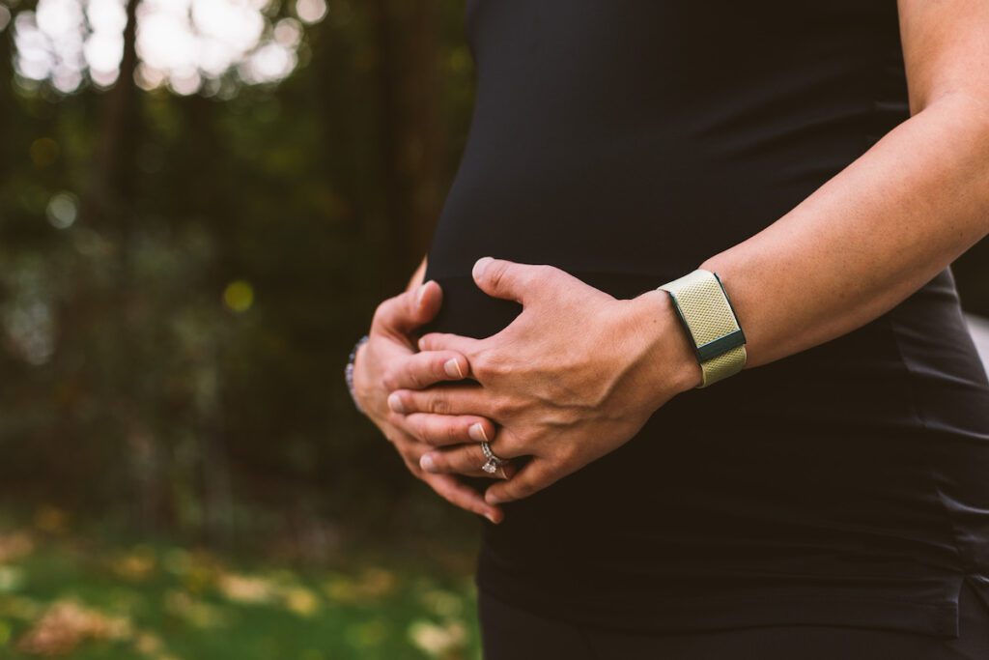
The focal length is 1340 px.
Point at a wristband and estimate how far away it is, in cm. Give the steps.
Location: (709, 324)
Opposite edges: (689, 273), (729, 375)
Apparent size = √((729 − 689)² + (375 − 273)²) = 110 px
Physical size ≈ 5.4 cm
Depth = focal length × physical size ÷ apparent size = 1340 × 5.4 ÷ 110 = 65.8 cm
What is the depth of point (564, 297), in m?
0.69
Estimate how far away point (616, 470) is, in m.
0.74
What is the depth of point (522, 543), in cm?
77.9
